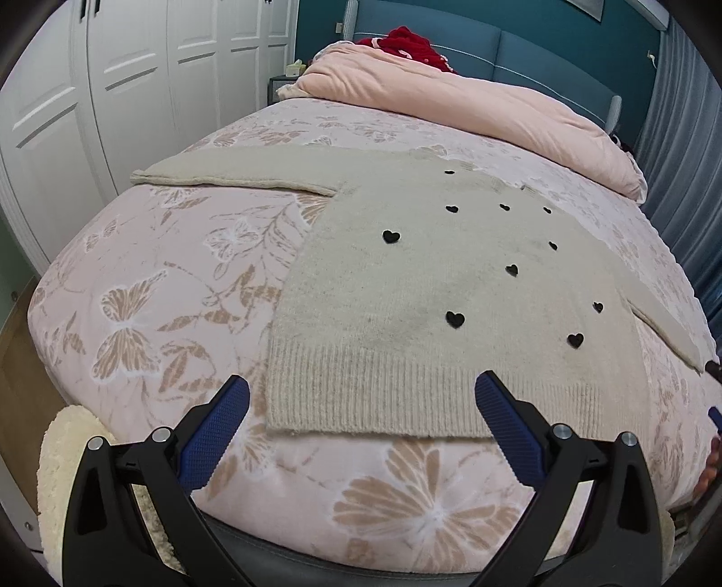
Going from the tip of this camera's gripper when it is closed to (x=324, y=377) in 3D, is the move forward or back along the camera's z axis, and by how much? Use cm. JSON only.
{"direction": "forward", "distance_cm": 6.5}

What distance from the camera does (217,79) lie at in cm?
96.8

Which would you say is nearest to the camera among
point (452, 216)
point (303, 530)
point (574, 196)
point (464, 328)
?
point (303, 530)

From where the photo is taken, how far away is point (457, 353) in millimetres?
225

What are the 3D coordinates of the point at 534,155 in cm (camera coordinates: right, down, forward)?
(65.6, -52.0, 79.7)

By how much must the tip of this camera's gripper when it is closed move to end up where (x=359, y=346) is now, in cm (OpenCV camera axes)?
(0.0, 0.5, 8.2)

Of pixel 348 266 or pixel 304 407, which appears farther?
pixel 348 266

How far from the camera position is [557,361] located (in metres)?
0.226

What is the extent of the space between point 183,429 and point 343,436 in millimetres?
135

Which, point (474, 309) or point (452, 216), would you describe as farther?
point (452, 216)

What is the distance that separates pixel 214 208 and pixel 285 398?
0.281 m

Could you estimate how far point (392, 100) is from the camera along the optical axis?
0.754 metres

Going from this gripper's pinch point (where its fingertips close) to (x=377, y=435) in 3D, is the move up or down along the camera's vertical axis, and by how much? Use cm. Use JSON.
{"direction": "down", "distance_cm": 6.7}

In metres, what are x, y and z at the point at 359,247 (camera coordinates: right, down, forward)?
(0.000, -0.050, 0.296)

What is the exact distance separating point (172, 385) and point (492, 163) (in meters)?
0.767

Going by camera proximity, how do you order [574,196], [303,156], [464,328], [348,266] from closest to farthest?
[464,328]
[348,266]
[303,156]
[574,196]

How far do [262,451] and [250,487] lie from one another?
0.098ft

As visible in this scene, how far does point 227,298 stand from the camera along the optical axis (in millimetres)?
241

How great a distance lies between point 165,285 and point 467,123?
964 millimetres

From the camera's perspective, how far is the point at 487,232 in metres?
0.354

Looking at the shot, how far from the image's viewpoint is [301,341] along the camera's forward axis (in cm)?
21.1

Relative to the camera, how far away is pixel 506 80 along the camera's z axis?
3.734 feet

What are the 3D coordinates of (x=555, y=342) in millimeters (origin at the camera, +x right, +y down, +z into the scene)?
(209, 51, 240)

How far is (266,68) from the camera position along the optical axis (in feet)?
4.252

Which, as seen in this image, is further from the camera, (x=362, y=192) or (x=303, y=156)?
(x=303, y=156)

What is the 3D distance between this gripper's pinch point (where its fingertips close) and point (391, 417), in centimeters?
7.7

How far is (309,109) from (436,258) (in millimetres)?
699
